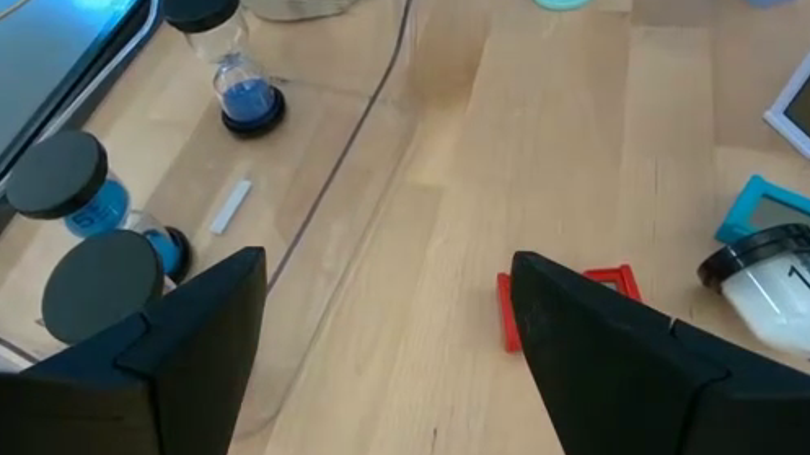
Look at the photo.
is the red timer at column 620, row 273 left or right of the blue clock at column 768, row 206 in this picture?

left

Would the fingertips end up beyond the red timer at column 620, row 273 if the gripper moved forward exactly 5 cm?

no

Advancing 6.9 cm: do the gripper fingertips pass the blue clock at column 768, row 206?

no

